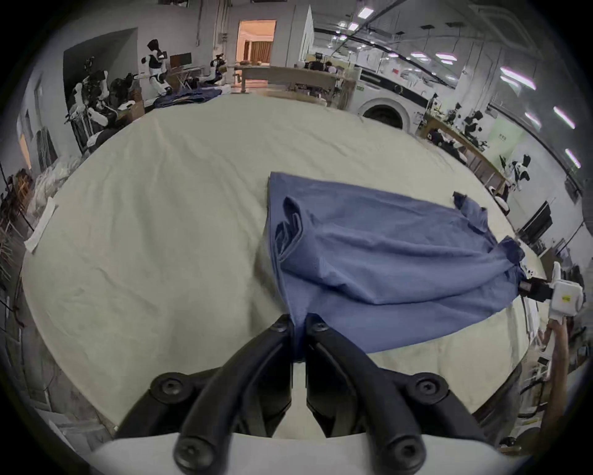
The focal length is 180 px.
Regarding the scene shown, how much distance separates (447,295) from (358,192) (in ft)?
0.671

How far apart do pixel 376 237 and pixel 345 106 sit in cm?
131.1

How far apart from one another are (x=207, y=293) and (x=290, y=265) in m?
0.088

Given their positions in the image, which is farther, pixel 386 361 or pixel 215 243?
pixel 215 243

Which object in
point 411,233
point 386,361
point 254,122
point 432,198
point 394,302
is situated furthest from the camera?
point 254,122

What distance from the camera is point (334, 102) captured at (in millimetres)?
1172

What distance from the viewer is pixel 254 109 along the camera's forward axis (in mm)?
500

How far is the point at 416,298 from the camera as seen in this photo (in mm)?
169

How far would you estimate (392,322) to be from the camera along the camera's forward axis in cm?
15.3

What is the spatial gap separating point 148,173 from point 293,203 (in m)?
0.281

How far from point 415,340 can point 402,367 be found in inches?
1.33

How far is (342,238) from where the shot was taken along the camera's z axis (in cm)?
19.3

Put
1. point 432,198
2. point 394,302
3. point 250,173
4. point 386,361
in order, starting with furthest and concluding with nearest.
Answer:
point 432,198
point 250,173
point 394,302
point 386,361

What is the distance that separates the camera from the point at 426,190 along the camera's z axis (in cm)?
35.7

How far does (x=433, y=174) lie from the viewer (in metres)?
0.441

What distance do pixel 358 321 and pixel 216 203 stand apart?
22.1 cm

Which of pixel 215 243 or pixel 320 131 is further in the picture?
pixel 320 131

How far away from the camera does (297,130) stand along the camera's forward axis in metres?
0.408

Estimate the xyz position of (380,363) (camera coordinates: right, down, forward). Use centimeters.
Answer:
(8.5, 12.6, 13.5)

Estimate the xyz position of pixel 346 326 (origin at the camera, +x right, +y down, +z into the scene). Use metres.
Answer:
(0.046, 0.081, 0.146)

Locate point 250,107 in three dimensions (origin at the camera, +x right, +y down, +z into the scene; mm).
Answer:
(-167, -478, 515)

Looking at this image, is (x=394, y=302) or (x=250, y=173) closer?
(x=394, y=302)

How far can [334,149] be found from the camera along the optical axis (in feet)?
1.216
